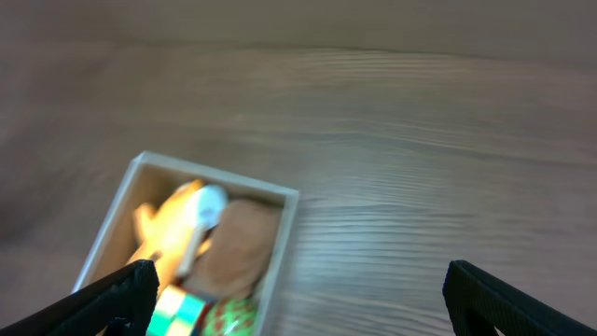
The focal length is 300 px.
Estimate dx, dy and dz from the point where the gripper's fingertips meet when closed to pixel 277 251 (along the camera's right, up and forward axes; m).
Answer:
(-0.017, -0.047, 0.198)

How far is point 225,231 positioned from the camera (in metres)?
0.318

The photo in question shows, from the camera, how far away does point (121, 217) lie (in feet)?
1.094

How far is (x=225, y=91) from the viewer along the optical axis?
1.593 feet

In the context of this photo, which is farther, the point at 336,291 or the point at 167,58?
the point at 167,58

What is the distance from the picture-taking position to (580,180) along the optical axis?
1.273 ft

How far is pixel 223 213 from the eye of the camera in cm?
34.4

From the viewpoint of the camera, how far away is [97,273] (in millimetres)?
316

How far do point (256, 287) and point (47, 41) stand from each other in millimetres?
604

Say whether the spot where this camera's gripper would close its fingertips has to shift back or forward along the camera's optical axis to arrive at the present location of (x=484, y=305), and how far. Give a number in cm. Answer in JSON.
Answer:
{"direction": "back", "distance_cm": 2.0}

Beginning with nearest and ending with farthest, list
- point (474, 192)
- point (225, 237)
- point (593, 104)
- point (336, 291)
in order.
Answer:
point (225, 237)
point (336, 291)
point (474, 192)
point (593, 104)

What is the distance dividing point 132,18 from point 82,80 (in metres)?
0.145

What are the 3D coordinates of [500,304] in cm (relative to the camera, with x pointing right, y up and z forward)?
(4.7, -3.2, 6.9)

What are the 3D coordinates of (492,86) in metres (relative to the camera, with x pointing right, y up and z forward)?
(0.294, 0.120, 0.447)

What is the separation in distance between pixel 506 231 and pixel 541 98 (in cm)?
21.0

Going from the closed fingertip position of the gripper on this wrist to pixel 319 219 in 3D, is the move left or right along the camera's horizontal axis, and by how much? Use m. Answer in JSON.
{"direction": "right", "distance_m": 0.032}

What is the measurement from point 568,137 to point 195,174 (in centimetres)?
49.2

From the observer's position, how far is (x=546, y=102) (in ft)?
1.414

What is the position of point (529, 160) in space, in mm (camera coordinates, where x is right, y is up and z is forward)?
(314, 9, 403)

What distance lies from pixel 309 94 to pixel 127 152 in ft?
0.962

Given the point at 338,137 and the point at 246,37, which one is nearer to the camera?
the point at 338,137

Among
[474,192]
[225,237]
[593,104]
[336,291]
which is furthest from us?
[593,104]

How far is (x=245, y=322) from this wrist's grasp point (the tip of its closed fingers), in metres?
0.254

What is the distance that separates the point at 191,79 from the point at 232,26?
0.109 metres

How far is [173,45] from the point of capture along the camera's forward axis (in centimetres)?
52.9

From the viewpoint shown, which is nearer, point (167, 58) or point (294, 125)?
point (294, 125)

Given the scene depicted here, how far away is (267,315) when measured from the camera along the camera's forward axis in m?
0.288
